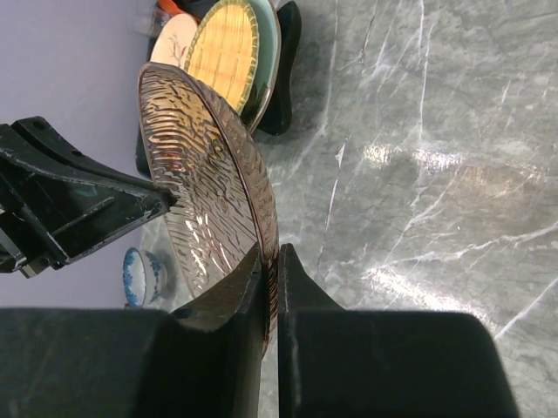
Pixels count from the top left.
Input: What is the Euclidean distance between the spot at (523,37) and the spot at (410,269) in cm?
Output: 20.1 centimetres.
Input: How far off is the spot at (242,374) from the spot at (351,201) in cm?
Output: 29.5 centimetres.
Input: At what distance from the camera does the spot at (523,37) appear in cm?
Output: 24.7 centimetres.
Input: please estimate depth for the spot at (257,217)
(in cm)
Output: 12.1 centimetres.
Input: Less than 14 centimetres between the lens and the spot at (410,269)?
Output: No.
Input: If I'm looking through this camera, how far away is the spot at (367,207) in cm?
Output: 34.2 centimetres.
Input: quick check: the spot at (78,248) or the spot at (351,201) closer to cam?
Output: The spot at (78,248).
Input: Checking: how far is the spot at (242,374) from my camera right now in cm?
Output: 7.4 centimetres.
